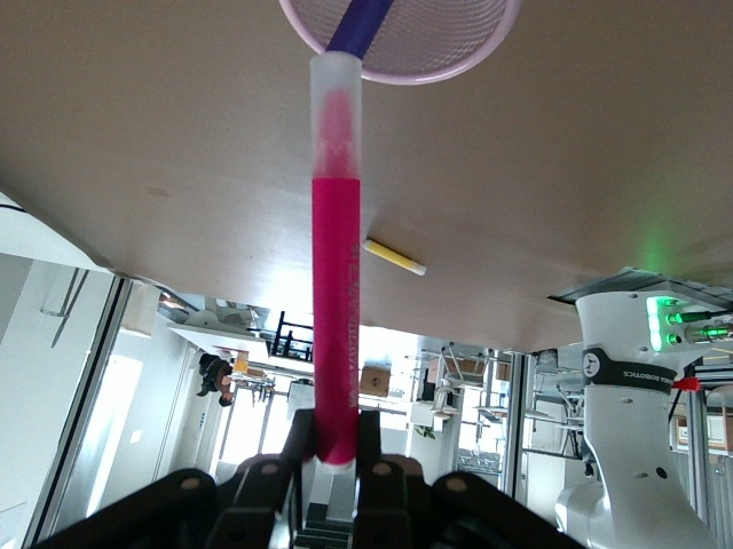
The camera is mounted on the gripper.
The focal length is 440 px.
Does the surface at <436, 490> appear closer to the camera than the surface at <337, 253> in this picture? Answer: Yes
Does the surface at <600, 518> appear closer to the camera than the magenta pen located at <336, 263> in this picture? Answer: No
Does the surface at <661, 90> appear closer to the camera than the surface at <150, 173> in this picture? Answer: Yes
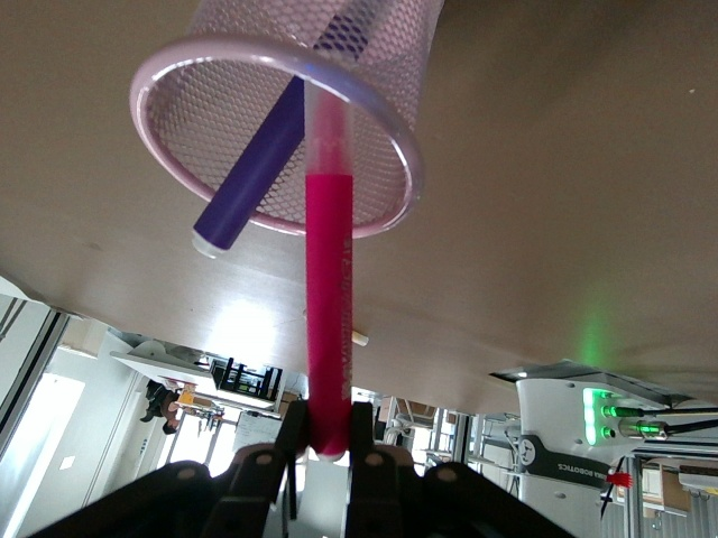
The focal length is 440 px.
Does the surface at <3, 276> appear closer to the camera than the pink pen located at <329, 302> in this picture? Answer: No
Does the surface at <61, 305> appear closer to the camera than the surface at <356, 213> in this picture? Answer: No
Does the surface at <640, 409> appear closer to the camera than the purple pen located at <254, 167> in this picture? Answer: No
